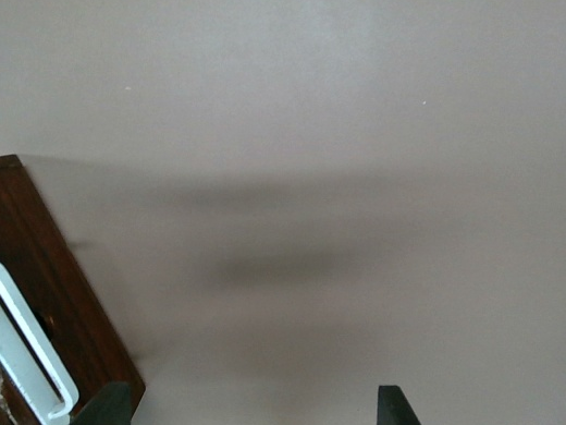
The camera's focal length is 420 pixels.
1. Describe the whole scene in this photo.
Most of the view is a plain, pale grey surface with soft, blurry shadows across it. At the lower left is a dark brown wooden object with a white, slim looped piece on it. Two dark gripper tips poke in at the bottom edge.
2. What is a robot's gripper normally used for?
Grasping and holding objects.
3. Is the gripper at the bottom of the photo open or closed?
The gripper is open.
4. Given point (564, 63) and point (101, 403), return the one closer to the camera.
Point (101, 403)
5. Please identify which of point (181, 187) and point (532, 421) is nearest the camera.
Point (181, 187)
